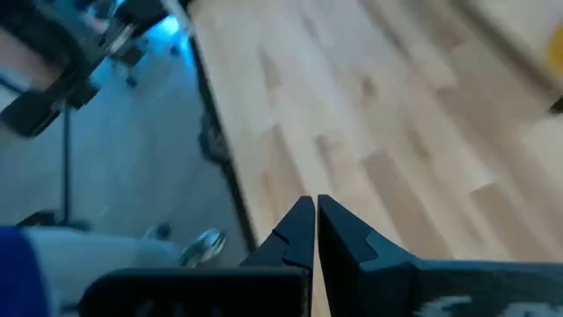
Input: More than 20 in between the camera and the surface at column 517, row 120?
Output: no
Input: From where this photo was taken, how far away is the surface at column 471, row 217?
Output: ~34.1 cm
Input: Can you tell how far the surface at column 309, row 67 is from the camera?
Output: ~49.5 cm
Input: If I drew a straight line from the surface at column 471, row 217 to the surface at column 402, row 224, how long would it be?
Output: ~7.8 cm
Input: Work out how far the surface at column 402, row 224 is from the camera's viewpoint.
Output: ~36.4 cm
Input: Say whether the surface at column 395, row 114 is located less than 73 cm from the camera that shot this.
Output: yes
